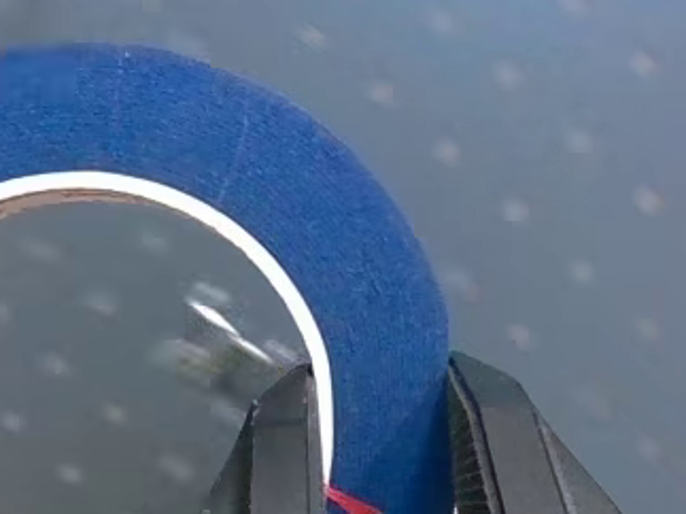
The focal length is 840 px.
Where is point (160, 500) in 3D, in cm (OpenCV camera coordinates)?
(-6.7, 9.0, 29.9)

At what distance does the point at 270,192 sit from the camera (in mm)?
122

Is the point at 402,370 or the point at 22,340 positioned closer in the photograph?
the point at 402,370

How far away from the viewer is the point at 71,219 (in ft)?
0.94

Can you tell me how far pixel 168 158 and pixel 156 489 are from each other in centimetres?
20.8

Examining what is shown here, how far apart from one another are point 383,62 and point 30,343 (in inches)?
6.29

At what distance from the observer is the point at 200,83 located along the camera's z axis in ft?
0.40

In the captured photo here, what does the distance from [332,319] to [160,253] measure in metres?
0.18

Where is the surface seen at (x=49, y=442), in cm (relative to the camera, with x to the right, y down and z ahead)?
(-10.9, 7.0, 30.5)

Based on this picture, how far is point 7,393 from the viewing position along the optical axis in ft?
1.00

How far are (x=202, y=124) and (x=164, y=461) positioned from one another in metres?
0.20

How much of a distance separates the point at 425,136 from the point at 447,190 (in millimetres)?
17

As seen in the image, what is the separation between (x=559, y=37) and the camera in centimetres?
25.3

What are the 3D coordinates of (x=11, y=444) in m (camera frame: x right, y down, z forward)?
(-0.125, 0.071, 0.307)

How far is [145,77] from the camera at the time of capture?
123mm

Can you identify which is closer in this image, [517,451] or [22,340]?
[517,451]

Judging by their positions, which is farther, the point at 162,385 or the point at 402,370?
the point at 162,385

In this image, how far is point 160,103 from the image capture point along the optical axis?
0.12 metres

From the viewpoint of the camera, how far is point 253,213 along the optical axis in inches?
4.79

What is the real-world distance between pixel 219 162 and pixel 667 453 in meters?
0.20

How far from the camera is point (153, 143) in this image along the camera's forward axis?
0.12 m
